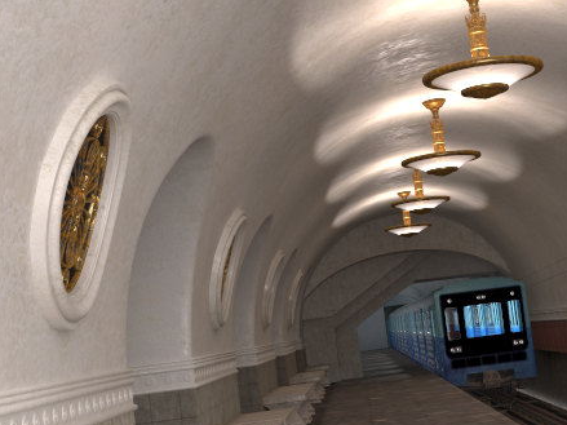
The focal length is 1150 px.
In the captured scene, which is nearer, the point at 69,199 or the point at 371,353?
the point at 69,199

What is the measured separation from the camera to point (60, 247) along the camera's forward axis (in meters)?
5.51

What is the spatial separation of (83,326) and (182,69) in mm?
1683

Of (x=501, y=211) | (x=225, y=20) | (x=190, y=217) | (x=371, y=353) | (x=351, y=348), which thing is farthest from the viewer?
(x=371, y=353)

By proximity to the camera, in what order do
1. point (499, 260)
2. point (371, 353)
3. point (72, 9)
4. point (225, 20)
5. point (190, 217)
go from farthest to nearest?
point (371, 353), point (499, 260), point (190, 217), point (225, 20), point (72, 9)

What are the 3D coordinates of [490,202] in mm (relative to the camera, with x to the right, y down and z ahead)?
(4167, -211, 22841)

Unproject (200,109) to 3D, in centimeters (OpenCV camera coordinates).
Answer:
(-55, -70, 786)

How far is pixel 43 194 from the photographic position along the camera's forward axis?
510 cm

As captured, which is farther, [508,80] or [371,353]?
[371,353]

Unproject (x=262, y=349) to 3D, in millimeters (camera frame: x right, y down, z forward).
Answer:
(-294, 2021, 17019)

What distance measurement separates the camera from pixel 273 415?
12187 millimetres

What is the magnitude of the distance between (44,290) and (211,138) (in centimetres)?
367

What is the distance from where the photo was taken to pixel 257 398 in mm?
15823

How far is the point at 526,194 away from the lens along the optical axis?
1989 cm

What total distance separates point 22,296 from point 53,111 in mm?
804

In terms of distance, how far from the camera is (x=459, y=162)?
13.9 meters

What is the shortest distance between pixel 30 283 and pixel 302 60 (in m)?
4.79

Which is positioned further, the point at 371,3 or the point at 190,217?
the point at 190,217

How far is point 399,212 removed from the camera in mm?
28135

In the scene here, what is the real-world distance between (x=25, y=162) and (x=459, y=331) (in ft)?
72.2

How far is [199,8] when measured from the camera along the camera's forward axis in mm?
6437

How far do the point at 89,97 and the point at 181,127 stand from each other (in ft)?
7.50

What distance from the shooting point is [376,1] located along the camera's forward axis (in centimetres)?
914
